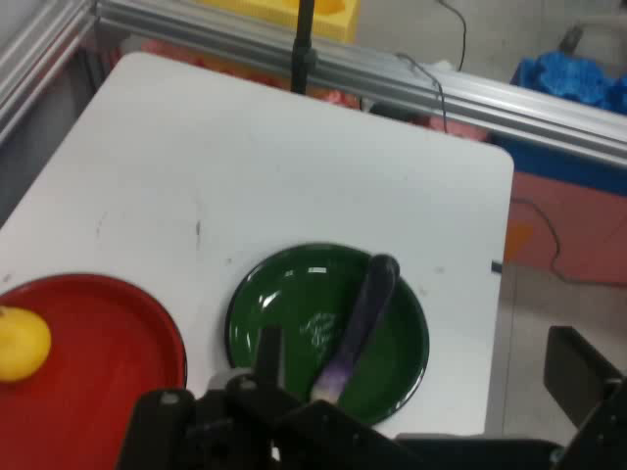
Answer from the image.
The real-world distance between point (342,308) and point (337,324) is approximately 0.020 meters.
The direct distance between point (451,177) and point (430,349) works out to 0.259 meters.
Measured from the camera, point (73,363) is 0.621 meters away.
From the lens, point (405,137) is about 0.842 meters away.
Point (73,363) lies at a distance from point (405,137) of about 0.516 meters.
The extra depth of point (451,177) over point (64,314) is 0.162 meters.
